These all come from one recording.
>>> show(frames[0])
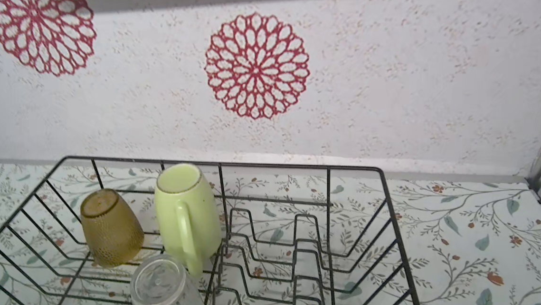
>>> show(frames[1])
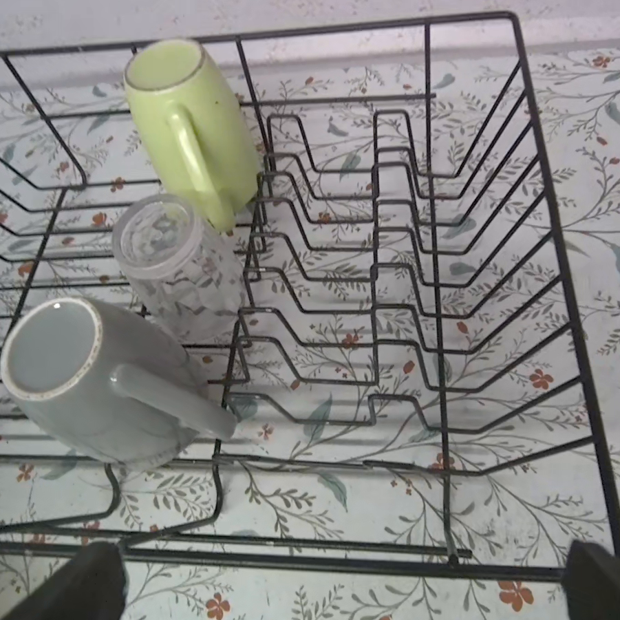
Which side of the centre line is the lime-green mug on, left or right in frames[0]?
left
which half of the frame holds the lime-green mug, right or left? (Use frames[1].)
left
